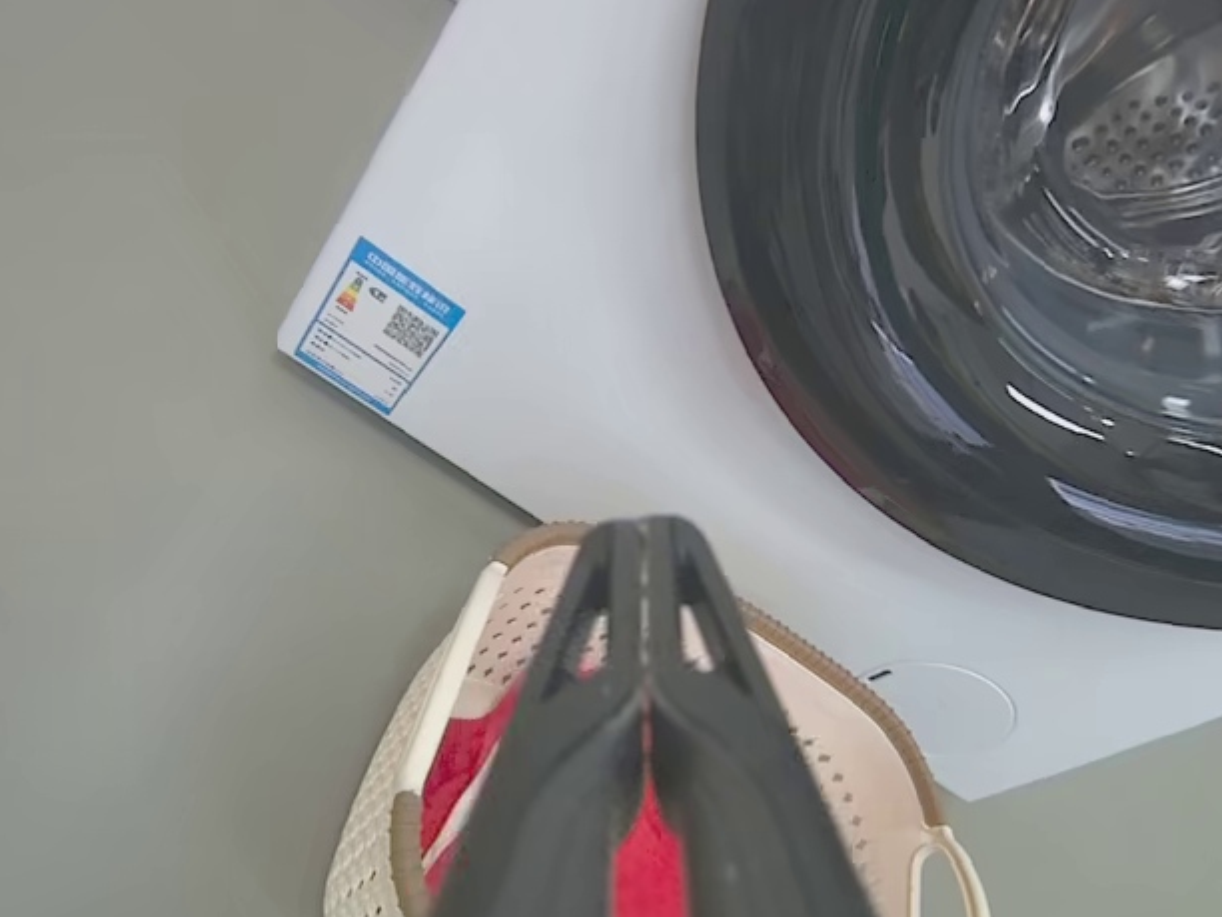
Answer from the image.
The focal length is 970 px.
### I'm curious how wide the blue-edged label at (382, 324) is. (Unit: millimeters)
Around 65 mm

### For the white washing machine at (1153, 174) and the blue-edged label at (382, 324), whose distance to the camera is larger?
The blue-edged label

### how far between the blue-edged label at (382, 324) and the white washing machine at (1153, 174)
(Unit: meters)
Around 0.386 m

